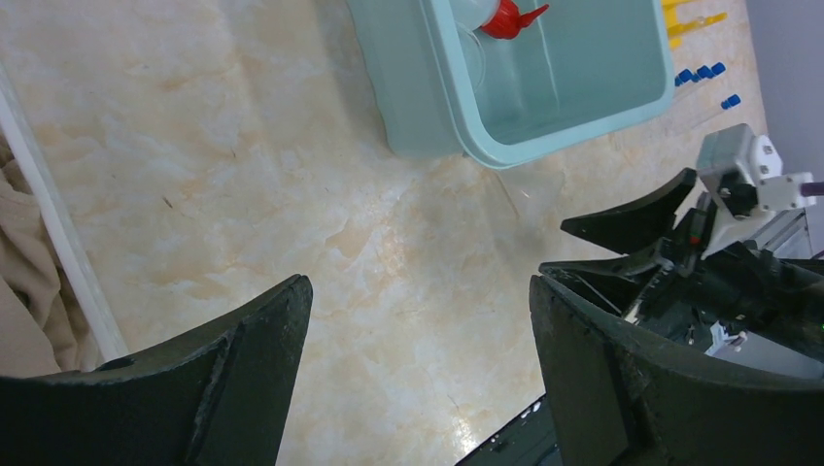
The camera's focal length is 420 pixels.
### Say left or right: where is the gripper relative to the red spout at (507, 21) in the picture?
left

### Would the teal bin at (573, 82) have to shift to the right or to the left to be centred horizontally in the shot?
left

